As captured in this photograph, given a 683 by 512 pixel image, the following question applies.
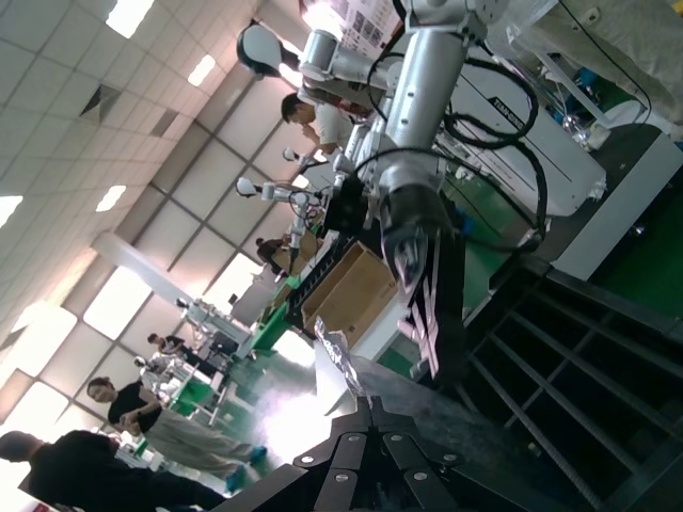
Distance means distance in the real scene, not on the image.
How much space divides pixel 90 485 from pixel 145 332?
4.982m

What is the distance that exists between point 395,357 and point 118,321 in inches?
274.59

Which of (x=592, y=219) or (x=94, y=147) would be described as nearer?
(x=592, y=219)

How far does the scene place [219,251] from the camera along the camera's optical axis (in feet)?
23.258

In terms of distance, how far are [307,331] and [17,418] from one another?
797.4 cm

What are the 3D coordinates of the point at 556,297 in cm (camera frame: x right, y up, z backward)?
(25.6, -5.1, -49.2)

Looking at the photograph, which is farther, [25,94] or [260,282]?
[260,282]

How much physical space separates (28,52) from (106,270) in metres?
4.108

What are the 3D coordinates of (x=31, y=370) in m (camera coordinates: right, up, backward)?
(-4.934, -1.865, -6.626)

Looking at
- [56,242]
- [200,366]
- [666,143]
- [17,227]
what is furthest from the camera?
[200,366]

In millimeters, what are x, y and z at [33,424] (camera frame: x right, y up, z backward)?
(-5043, -2799, -6820)

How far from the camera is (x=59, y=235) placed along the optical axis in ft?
18.417

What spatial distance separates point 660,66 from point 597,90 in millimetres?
1338

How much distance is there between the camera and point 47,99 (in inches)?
154.96

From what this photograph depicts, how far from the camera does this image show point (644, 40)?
1305 mm

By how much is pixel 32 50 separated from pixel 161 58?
1.787 m

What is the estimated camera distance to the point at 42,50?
3.546 metres

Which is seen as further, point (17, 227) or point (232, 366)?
point (232, 366)

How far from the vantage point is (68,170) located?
4.896 metres

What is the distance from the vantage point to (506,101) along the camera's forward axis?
57.24 inches

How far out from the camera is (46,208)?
4.996 m

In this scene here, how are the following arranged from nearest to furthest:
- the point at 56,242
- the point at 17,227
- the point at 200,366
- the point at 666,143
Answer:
the point at 666,143 < the point at 17,227 < the point at 56,242 < the point at 200,366

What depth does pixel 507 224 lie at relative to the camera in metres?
2.079
